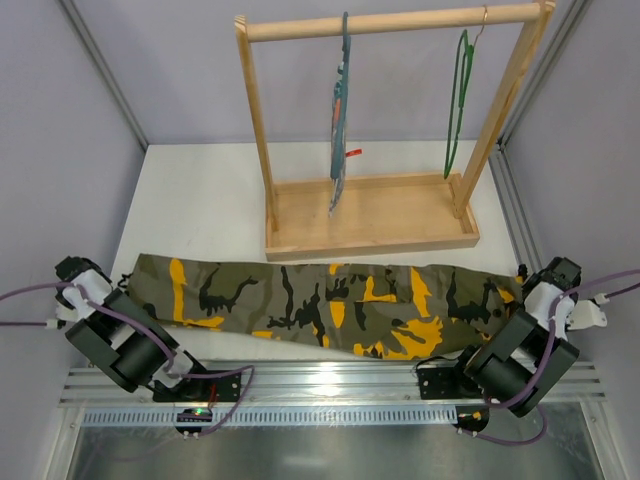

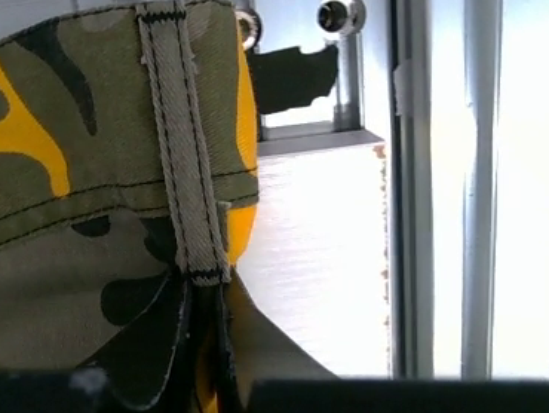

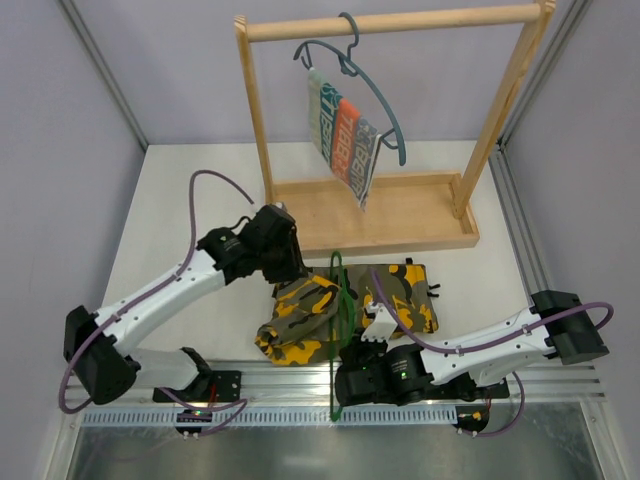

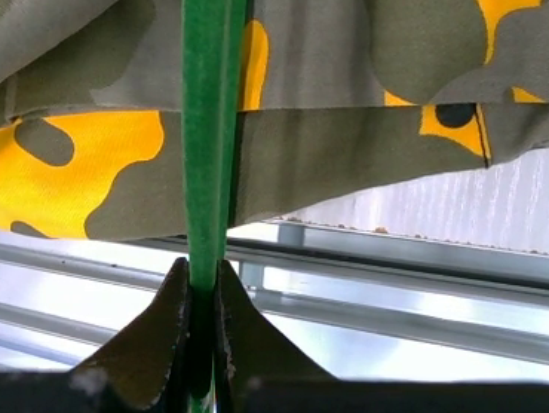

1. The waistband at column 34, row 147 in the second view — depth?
The depth is 13.1 centimetres.
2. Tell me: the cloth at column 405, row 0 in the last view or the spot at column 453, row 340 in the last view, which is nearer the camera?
The cloth at column 405, row 0 in the last view is closer to the camera.
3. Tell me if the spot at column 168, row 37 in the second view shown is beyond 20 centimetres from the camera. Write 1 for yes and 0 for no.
0
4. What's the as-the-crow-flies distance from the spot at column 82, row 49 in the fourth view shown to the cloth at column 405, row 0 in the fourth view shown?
roughly 10.7 centimetres
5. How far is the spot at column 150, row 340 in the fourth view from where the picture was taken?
Somewhere near 9.2 centimetres.
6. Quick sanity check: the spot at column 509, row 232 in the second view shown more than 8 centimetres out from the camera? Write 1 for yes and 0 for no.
1
